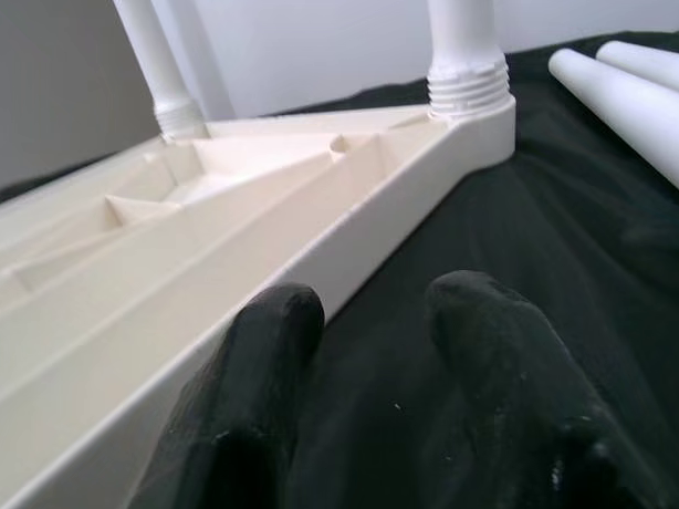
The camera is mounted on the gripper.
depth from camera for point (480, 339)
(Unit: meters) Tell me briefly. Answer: In camera coordinates, point (480, 339) has a depth of 0.074 meters.
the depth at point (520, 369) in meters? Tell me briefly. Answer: Seen from the camera, point (520, 369) lies at a depth of 0.064 meters.
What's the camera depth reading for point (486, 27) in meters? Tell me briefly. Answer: Looking through the camera, point (486, 27) is about 0.242 meters away.
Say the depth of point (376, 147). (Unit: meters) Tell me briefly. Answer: Point (376, 147) has a depth from the camera of 0.263 meters.
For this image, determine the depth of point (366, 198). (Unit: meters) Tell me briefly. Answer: Point (366, 198) appears at a camera distance of 0.186 meters.
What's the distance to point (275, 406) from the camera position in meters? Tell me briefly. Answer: Point (275, 406) lies at roughly 0.062 meters from the camera.
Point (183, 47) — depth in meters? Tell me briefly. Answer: The distance between the lens and point (183, 47) is 0.507 meters.
